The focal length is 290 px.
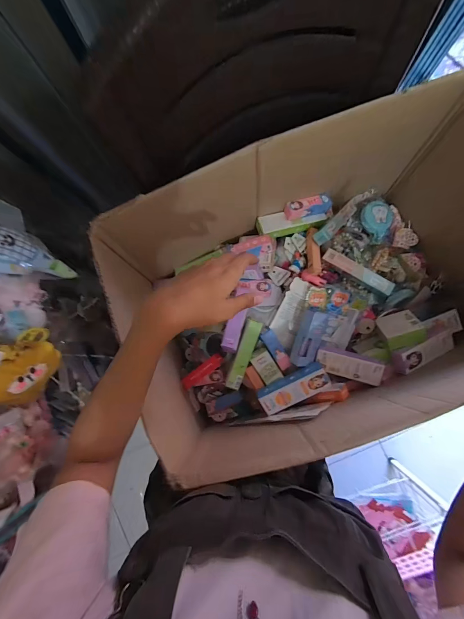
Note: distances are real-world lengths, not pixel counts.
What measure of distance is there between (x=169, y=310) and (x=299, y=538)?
21.9 centimetres

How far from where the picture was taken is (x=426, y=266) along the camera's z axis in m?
0.583

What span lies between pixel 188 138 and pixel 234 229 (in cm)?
16.3

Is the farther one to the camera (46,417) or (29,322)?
(46,417)

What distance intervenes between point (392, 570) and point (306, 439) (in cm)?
16.4

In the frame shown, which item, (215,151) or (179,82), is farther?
(215,151)

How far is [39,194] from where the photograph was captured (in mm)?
660

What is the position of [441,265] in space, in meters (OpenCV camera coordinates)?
(0.392, -0.080, 0.549)

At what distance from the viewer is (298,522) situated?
0.245 m

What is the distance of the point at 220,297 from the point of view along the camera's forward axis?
264mm

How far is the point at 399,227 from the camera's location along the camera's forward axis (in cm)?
60.5

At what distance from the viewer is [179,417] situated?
0.497 metres

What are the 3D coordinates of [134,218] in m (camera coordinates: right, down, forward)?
(-0.133, -0.121, 0.403)

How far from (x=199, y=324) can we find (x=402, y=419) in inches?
10.54

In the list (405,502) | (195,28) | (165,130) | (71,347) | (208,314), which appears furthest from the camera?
(405,502)

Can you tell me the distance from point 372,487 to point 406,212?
1018 mm

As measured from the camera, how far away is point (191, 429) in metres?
0.513

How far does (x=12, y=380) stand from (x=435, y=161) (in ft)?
2.232

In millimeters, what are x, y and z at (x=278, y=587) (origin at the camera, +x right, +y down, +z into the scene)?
(35, 208, 200)

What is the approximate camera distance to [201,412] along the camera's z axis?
1.890 feet

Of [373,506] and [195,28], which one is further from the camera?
[373,506]

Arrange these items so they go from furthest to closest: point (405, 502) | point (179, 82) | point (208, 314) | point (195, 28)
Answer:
point (405, 502)
point (179, 82)
point (195, 28)
point (208, 314)

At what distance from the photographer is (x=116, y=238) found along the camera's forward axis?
412mm
